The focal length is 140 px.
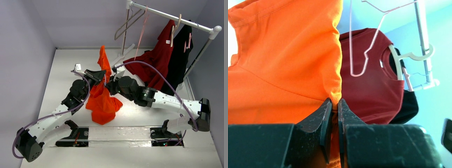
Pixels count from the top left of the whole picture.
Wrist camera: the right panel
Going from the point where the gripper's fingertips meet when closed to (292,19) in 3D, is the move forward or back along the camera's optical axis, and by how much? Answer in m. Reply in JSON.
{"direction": "forward", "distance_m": 0.022}

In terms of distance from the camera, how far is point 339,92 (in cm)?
13.5

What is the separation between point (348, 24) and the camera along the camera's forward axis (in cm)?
73.0

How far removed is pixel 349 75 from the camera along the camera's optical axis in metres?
0.561

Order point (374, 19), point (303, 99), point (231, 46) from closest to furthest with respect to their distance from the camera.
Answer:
point (303, 99), point (231, 46), point (374, 19)

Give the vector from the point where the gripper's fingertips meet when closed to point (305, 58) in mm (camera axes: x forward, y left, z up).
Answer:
(6, 34, 47)

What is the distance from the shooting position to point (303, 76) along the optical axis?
0.539 ft

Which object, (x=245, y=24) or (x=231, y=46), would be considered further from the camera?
(x=231, y=46)

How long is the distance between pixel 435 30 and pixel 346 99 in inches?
25.08

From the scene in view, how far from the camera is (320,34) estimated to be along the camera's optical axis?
0.153 meters

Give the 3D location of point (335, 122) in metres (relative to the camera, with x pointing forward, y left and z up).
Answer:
(0.131, 0.005, -0.035)

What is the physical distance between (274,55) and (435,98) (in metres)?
0.739

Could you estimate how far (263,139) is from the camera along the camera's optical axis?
32mm

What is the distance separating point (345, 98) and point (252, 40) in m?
0.367

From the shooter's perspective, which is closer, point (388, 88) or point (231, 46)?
point (231, 46)

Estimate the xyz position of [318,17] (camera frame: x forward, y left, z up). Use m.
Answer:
(0.154, 0.026, 0.077)

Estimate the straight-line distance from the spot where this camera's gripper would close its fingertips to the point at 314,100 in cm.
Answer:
2.5

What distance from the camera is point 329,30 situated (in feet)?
0.492

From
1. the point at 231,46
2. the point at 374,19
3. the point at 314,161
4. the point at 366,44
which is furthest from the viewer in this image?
the point at 374,19

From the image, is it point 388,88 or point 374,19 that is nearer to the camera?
point 388,88

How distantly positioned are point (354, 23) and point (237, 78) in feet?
2.179

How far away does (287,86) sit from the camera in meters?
0.169

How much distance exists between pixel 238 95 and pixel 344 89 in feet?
1.270

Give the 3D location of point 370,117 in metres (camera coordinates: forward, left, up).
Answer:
(0.425, -0.092, -0.098)

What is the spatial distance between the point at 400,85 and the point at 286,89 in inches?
15.08

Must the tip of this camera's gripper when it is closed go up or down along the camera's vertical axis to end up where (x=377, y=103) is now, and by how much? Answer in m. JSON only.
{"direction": "down", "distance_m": 0.041}

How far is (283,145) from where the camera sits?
0.032m
